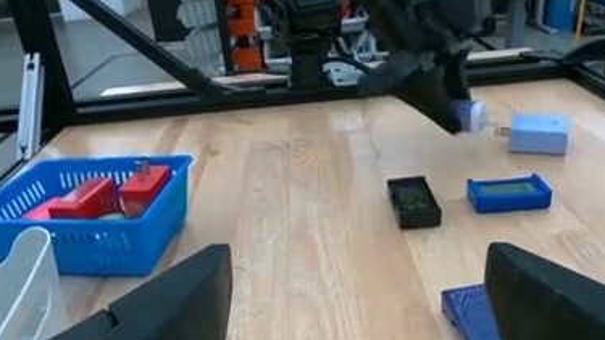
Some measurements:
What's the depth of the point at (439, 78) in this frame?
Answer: 49.6 cm
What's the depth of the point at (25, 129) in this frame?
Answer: 66.3 cm
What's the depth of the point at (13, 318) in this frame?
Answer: 25.1 cm
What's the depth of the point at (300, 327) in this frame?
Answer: 33.1 cm
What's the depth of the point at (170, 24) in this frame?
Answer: 403.7 cm
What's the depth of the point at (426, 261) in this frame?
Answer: 38.1 cm
